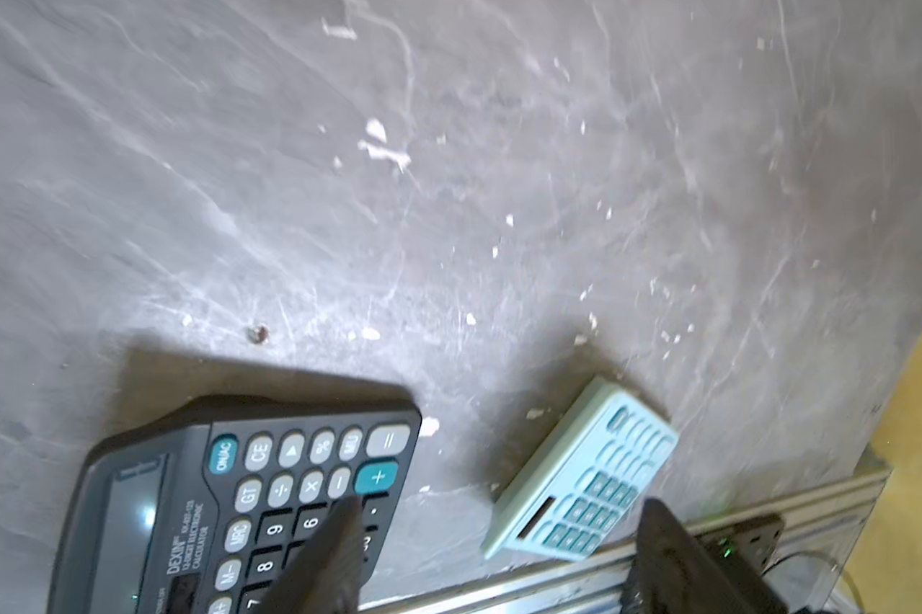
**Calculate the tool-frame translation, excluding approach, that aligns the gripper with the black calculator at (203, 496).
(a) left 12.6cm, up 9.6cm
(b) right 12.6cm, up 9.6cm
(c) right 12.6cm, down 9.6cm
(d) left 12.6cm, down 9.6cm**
d

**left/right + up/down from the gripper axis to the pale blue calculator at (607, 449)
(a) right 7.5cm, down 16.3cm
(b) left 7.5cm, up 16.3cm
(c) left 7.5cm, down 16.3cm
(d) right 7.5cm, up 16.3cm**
a

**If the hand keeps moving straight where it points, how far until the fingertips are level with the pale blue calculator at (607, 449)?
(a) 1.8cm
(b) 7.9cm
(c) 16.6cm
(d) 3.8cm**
c

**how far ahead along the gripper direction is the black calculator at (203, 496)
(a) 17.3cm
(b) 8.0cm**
b

